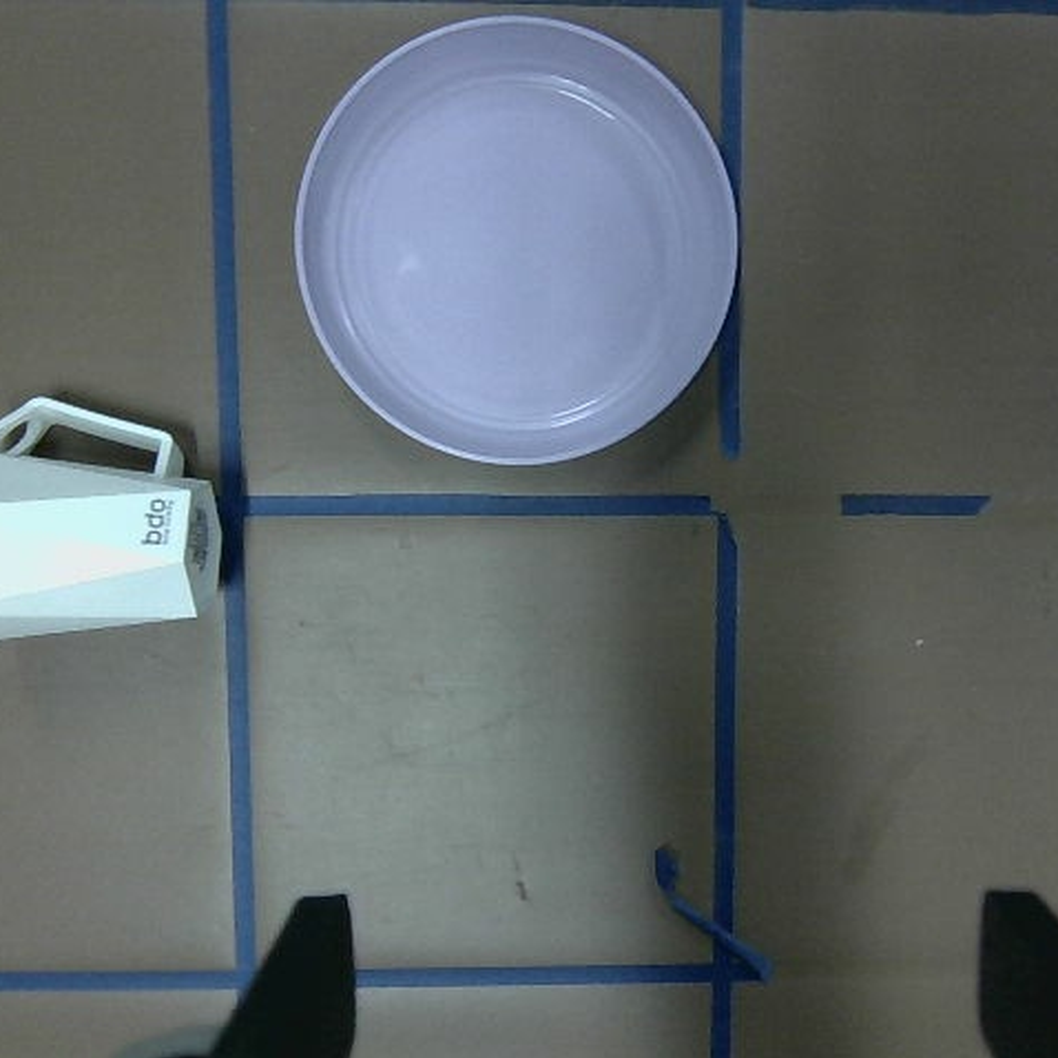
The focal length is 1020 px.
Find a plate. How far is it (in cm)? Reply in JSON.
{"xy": [521, 231], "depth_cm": 48.3}
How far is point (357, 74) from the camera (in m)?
0.478
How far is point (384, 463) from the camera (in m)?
0.496
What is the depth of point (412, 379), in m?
0.483
